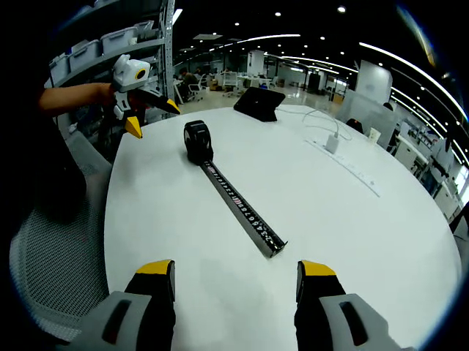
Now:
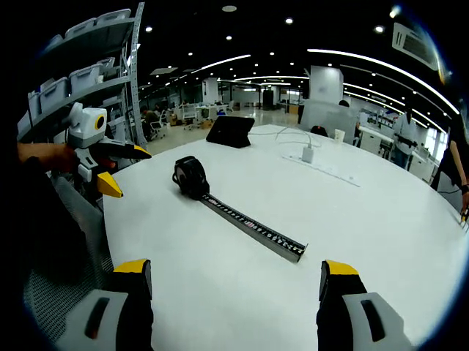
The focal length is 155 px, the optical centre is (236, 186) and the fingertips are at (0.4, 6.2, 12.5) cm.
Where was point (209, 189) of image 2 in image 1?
[213, 157]
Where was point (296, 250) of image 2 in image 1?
[273, 244]
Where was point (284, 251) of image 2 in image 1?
[261, 241]
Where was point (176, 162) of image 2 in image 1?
[186, 124]
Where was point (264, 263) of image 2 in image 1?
[239, 249]
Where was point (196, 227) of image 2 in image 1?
[188, 191]
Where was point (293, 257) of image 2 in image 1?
[268, 250]
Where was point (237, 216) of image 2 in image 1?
[228, 190]
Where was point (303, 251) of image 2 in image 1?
[279, 248]
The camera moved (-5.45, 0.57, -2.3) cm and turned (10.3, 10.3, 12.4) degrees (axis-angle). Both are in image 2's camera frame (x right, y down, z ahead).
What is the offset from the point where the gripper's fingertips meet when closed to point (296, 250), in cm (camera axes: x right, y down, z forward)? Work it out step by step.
Match in image 1: (273, 244)
Lens distortion: too large to triangulate
Estimated depth ≈ 20.1 cm
Right of the camera ≈ 8.8 cm
Down from the camera ≈ 9.3 cm
Offset = (right, down, depth) − fingertips = (8.8, 9.3, 20.1) − (0.4, 6.2, 12.5) = (8.4, 3.1, 7.6) cm
Between the fingers? no
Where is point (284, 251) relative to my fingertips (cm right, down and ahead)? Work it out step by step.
Match in image 1: (261, 241)
Lens distortion: too large to triangulate
Estimated depth ≈ 20.9 cm
Right of the camera ≈ 7.2 cm
Down from the camera ≈ 9.7 cm
Offset = (right, down, depth) − fingertips = (7.2, 9.7, 20.9) − (0.4, 6.2, 12.5) = (6.8, 3.5, 8.4) cm
Between the fingers? no
